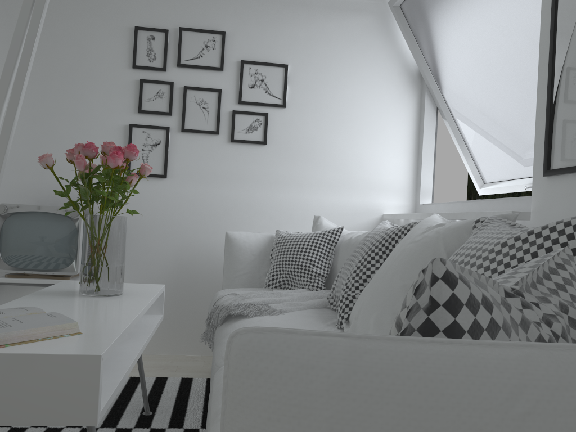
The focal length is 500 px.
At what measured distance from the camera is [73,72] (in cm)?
293

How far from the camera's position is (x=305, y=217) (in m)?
3.09

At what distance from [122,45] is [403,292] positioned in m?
2.36

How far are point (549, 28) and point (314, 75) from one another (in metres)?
1.60

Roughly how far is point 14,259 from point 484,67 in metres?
2.58

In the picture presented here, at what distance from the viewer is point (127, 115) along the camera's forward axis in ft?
9.72

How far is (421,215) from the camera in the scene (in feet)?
8.36

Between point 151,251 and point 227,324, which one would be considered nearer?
point 227,324

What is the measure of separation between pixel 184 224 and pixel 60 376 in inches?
75.3

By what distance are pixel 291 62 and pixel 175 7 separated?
77 cm

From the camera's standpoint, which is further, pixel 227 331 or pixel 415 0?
pixel 415 0

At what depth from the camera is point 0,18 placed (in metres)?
2.88

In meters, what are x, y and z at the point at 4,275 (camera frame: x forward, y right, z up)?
(2.61, -1.48, -0.31)

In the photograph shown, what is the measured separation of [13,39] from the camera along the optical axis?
478 mm

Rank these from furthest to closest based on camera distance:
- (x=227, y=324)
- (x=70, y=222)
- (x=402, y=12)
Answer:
1. (x=402, y=12)
2. (x=70, y=222)
3. (x=227, y=324)

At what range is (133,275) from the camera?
117 inches

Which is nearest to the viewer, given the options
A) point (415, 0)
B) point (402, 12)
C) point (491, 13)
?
point (491, 13)

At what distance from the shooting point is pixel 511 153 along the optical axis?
106 inches

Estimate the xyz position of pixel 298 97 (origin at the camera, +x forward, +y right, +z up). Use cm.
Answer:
(309, 7, 73)

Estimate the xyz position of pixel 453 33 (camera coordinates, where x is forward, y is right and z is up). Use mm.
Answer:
(2664, 885, 975)

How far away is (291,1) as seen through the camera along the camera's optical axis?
309 cm

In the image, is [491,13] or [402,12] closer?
[491,13]
